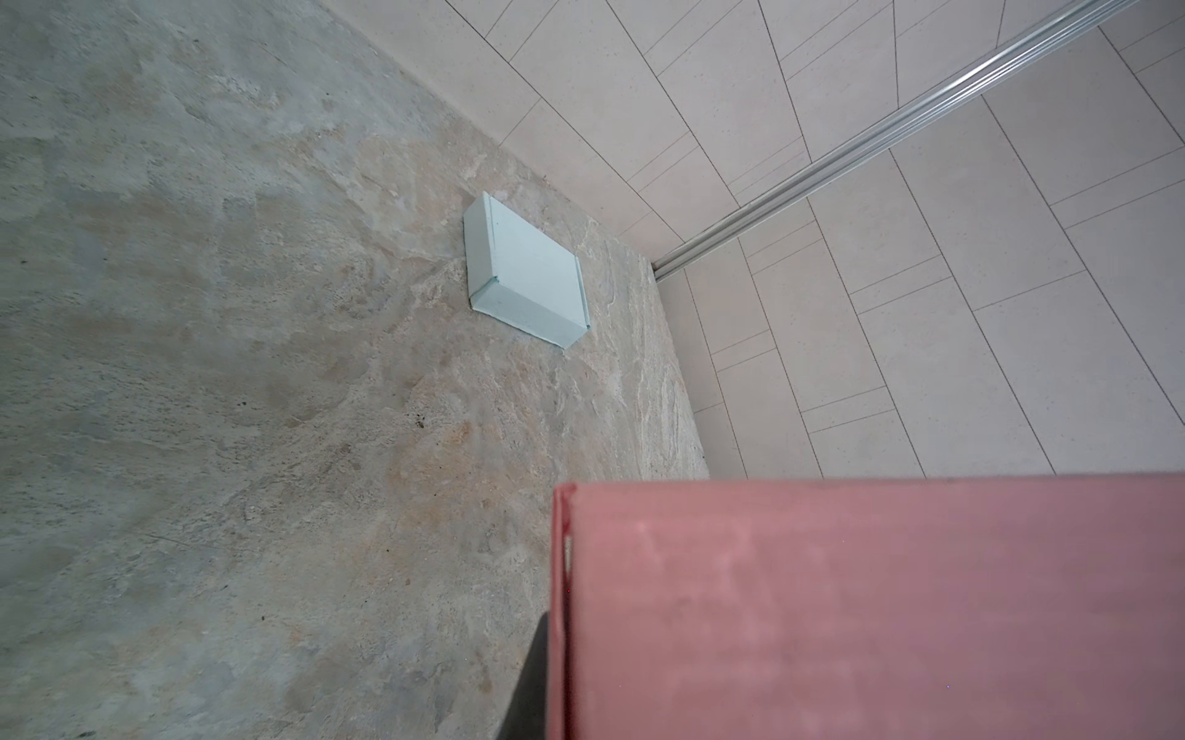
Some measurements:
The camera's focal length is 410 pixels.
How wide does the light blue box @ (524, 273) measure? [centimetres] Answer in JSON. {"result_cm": 16.9}
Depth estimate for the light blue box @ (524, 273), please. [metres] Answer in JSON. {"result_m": 0.437}
